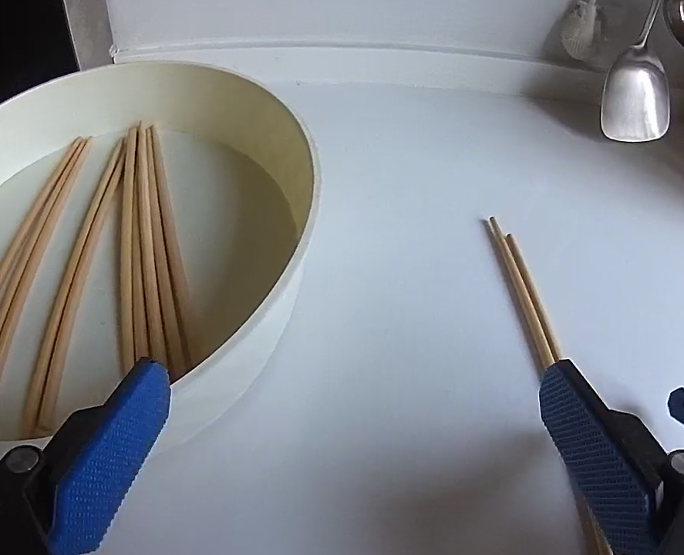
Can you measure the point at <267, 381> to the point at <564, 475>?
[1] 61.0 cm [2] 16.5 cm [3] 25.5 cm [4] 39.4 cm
[2]

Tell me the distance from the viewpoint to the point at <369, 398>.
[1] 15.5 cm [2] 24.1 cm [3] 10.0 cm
[2]

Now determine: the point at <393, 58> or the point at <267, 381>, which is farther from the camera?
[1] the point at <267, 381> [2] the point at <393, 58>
[2]

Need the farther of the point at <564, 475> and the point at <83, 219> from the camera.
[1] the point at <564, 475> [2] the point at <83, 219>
[2]

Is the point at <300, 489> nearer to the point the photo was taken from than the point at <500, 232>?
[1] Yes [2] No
[1]

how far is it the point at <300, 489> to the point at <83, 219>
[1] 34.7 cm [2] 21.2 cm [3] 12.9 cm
[2]

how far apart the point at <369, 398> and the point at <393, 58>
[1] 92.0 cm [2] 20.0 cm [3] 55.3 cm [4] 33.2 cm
[4]

